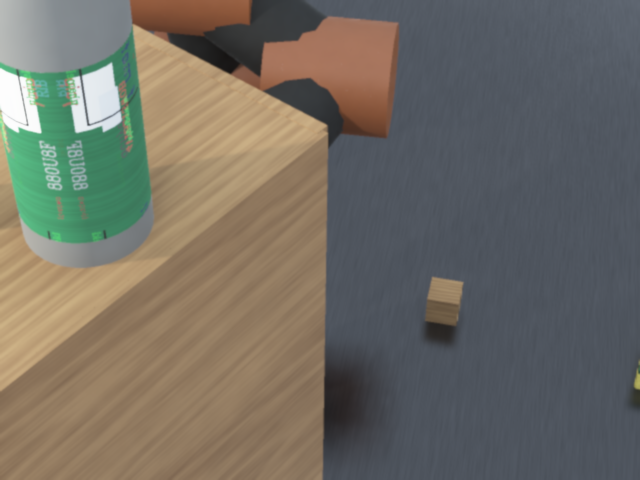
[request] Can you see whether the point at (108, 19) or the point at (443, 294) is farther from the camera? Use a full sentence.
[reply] In this photo, of the point at (108, 19) and the point at (443, 294), the more distant one is the point at (443, 294).
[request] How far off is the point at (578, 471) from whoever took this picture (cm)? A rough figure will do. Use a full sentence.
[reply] Looking through the camera, the point at (578, 471) is about 112 centimetres away.
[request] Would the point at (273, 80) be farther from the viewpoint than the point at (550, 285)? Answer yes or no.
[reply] No.
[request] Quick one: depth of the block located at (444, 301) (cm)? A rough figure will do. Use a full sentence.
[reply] In this image, the depth of the block located at (444, 301) is roughly 122 centimetres.
